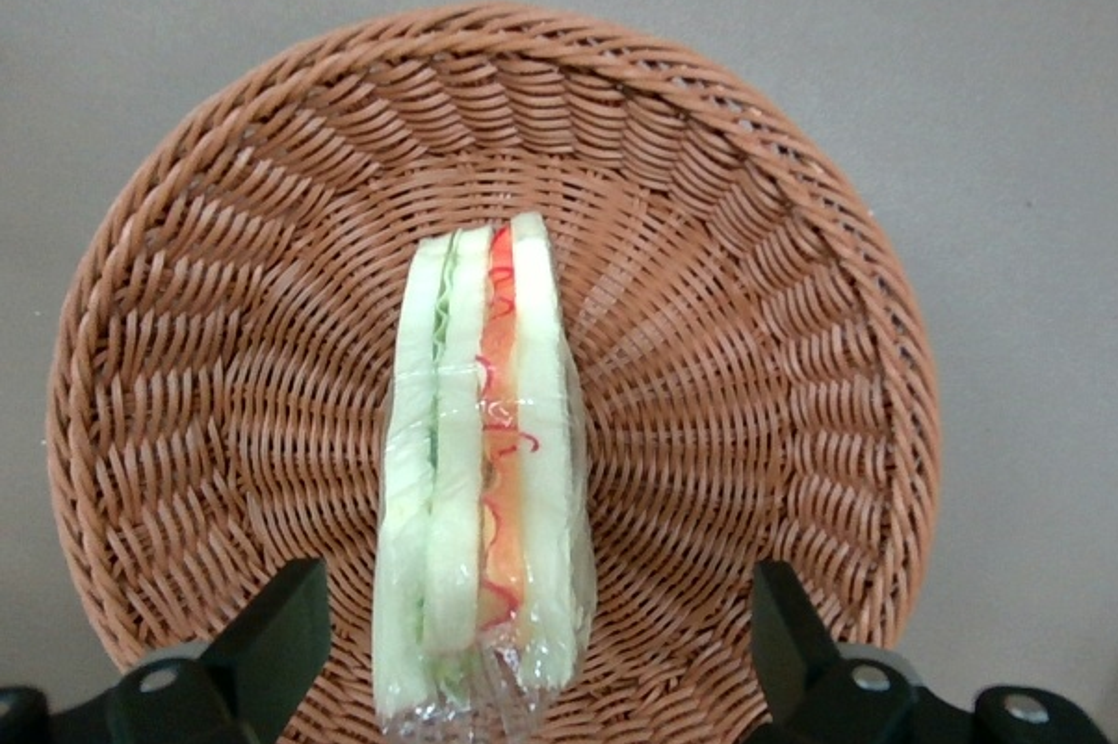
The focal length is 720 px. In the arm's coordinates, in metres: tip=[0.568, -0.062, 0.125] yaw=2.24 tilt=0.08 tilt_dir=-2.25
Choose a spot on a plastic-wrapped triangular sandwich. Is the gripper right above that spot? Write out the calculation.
Plastic-wrapped triangular sandwich: at (483, 500)
Where the gripper would land: (550, 548)
Gap right in the picture ≈ -0.017 m
Gap up in the picture ≈ 0.011 m
Picture right, in the arm's axes = (cos(yaw), sin(yaw)) = (cos(2.24), sin(2.24)) = (-0.620, 0.784)
Picture up, in the arm's axes = (-sin(yaw), cos(yaw)) = (-0.784, -0.620)
Move = gap right · picture right + gap up · picture up = -0.017 · (-0.620, 0.784) + 0.011 · (-0.784, -0.620) = (0.002, -0.020) m
Goal = tip + move = (0.568, -0.062) + (0.002, -0.020) = (0.570, -0.082) m
Length of the move = √(0.002² + (-0.020)²) = 0.02010 m
Lined up (within 0.02 m)? 0.02010 ≥ 0.02, so no
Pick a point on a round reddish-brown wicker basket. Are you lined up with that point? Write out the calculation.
Round reddish-brown wicker basket: at (743, 219)
Where the gripper would land: (550, 548)
Gap right in the picture ≈ 0.061 m
Gap up in the picture ≈ 0.087 m
Picture right, in the arm's axes = (cos(yaw), sin(yaw)) = (cos(2.24), sin(2.24)) = (-0.620, 0.784)
Picture up, in the arm's axes = (-sin(yaw), cos(yaw)) = (-0.784, -0.620)
Move = gap right · picture right + gap up · picture up = 0.061 · (-0.620, 0.784) + 0.087 · (-0.784, -0.620) = (-0.106, -0.006) m
Goal = tip + move = (0.568, -0.062) + (-0.106, -0.006) = (0.462, -0.068) m
Length of the move = √((-0.106)² + (-0.006)²) = 0.106 m
Lined up (within 0.02 m)? 0.106 ≥ 0.02, so no
